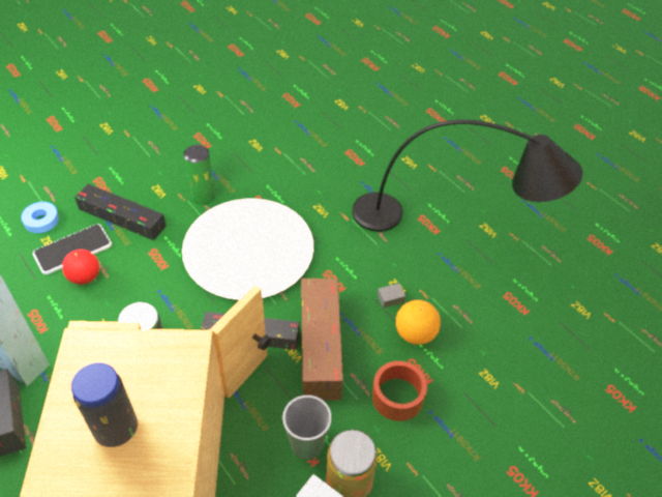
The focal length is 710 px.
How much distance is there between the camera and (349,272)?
145.8cm

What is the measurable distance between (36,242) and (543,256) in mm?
1060

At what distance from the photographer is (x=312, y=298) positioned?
1328mm

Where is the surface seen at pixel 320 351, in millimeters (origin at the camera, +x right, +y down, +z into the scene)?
(-19, 181, 1257)

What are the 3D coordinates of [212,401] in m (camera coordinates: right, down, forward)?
(-0.186, 0.240, 1.123)

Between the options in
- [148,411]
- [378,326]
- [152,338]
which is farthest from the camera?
[378,326]

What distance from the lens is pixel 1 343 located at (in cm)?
116.7

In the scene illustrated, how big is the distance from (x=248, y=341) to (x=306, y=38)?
3.458 ft

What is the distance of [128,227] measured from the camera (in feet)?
4.936

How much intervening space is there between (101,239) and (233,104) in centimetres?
51.2

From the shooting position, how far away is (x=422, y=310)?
1.312 metres

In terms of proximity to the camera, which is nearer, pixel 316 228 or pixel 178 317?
pixel 178 317

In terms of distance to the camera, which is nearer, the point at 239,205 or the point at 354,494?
the point at 354,494

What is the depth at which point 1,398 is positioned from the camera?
1.188 meters

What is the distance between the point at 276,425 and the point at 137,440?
30.8 cm

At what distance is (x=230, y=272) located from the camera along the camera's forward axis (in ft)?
4.742

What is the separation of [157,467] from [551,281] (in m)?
0.874

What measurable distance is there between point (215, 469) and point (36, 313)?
1.620 feet

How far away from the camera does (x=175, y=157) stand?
5.443ft

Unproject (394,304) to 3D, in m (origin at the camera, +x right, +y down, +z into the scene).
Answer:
(0.126, 0.111, 1.409)

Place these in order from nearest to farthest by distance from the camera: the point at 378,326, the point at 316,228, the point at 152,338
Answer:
the point at 152,338
the point at 378,326
the point at 316,228

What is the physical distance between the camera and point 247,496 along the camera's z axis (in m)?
1.162

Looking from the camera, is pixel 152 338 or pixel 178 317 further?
pixel 178 317
